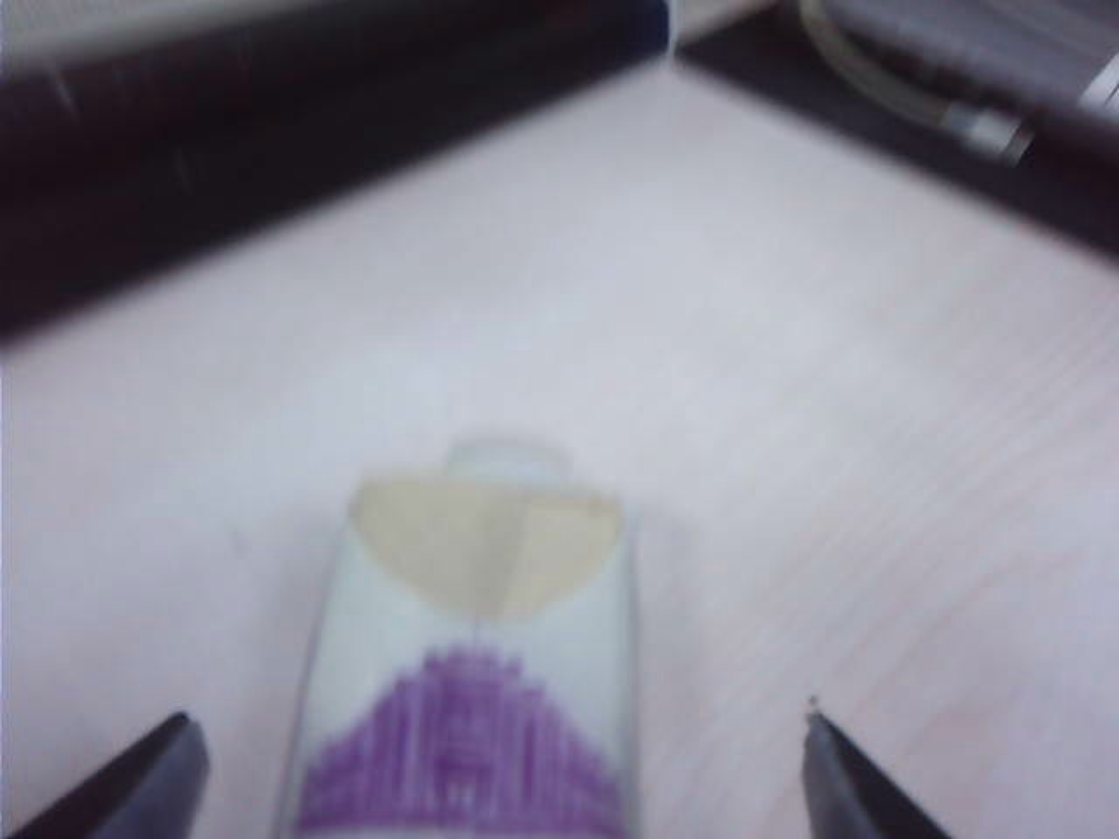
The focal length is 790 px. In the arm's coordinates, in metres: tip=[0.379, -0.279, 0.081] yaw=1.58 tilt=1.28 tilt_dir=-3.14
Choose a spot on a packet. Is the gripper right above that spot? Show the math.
Packet: pixel (469, 700)
Going straight down, the gripper lands at: (499, 793)
Error right in the image ≈ -0.006 m
Error up in the image ≈ 0.012 m
Image right, in the arm's axes = (cos(yaw), sin(yaw)) = (cos(1.58), sin(1.58)) = (-0.009, 1.000)
Image up, in the arm's axes = (-sin(yaw), cos(yaw)) = (-1.000, -0.009)
Move = error right * image right + error up * image up = -0.006 * (-0.009, 1.000) + 0.012 * (-1.000, -0.009) = (-0.012, -0.006) m
New position = tip + move = (0.379, -0.279) + (-0.012, -0.006) = (0.367, -0.285) m
Length of the move = sqrt((-0.012)^2 + (-0.006)^2) = 0.013 m
Lined up (within 0.02 m)? 0.013 < 0.02, so yes
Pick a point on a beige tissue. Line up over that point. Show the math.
Beige tissue: pixel (483, 546)
Going straight down, the gripper lands at: (499, 793)
Error right in the image ≈ -0.006 m
Error up in the image ≈ 0.039 m
Image right, in the arm's axes = (cos(yaw), sin(yaw)) = (cos(1.58), sin(1.58)) = (-0.009, 1.000)
Image up, in the arm's axes = (-sin(yaw), cos(yaw)) = (-1.000, -0.009)
Move = error right * image right + error up * image up = -0.006 * (-0.009, 1.000) + 0.039 * (-1.000, -0.009) = (-0.039, -0.006) m
New position = tip + move = (0.379, -0.279) + (-0.039, -0.006) = (0.340, -0.285) m
Length of the move = sqrt((-0.039)^2 + (-0.006)^2) = 0.039 m
Already lined up (within 0.02 m)? 0.039 >= 0.02, so no
